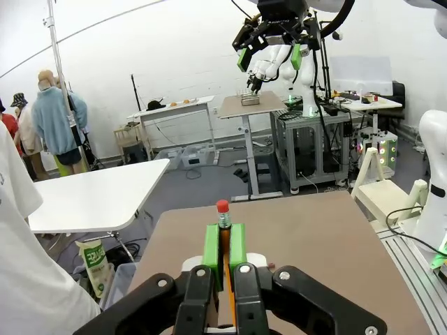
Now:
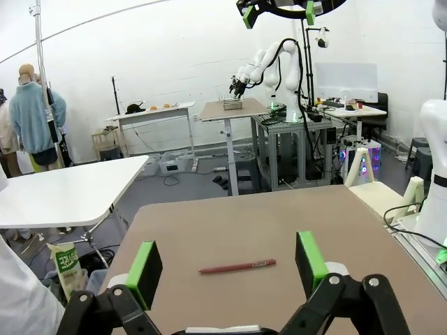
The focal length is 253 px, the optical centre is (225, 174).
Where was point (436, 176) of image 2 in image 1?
[432, 185]
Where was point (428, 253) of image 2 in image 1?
[424, 258]
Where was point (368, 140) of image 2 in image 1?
[385, 132]
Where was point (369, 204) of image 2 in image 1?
[376, 203]
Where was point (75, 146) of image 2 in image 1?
[97, 142]
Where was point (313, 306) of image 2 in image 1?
on the gripper
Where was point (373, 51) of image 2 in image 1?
[389, 39]
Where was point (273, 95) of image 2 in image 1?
[290, 88]
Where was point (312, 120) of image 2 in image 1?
[328, 114]
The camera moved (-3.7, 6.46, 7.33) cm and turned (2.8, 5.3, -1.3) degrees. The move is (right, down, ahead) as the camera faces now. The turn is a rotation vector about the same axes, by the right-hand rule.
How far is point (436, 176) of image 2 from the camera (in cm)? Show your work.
Match in image 1: (432, 185)
Lens distortion: too large to triangulate
Depth by eye ≈ 50.2 cm
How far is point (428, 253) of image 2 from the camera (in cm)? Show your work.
Match in image 1: (424, 258)
Lens distortion: too large to triangulate
Depth by eye ≈ 52.0 cm
